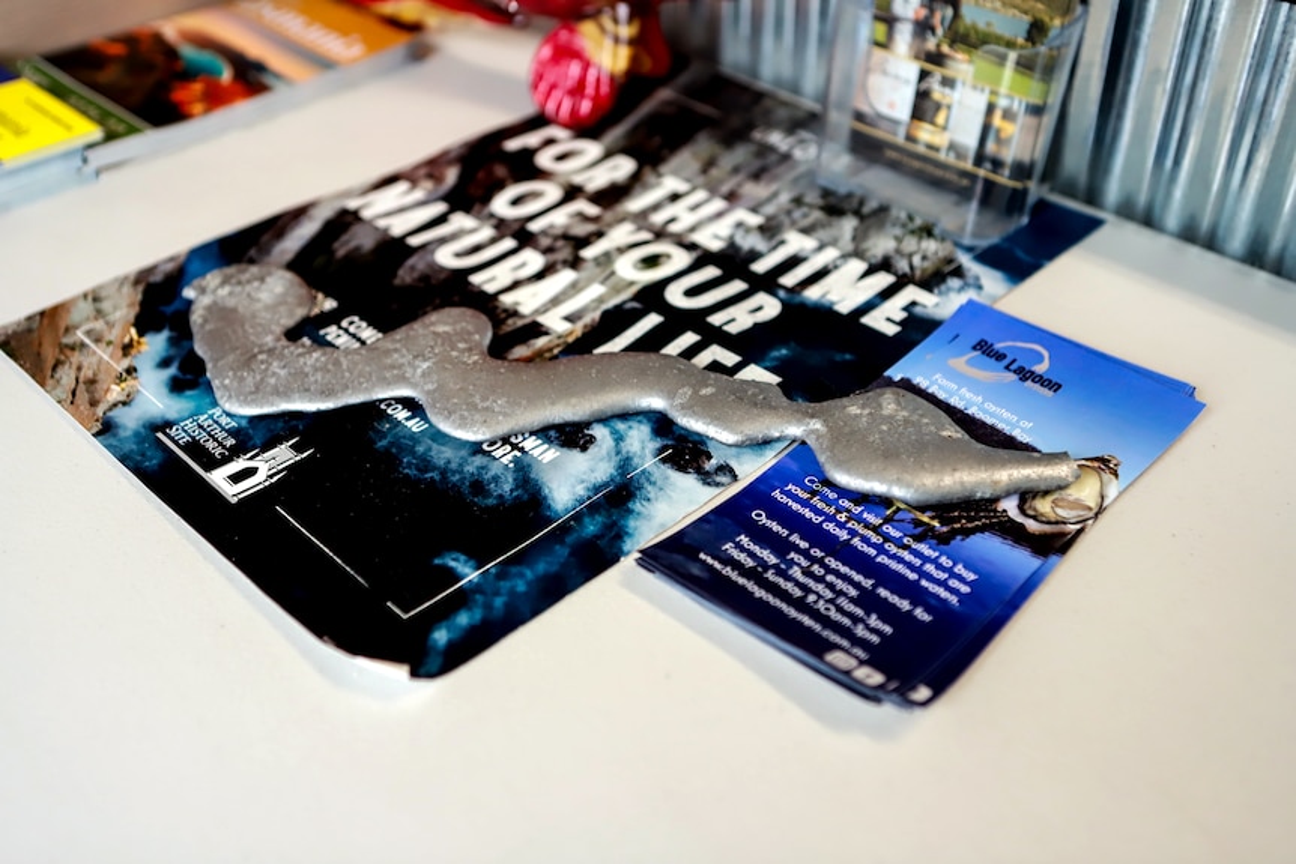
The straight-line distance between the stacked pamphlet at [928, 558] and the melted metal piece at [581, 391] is 12.5 centimetres.
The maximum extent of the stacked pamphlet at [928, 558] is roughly 14.6 centimetres.
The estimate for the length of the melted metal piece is 28.6 centimetres.
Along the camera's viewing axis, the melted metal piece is 56.5 centimetres out.
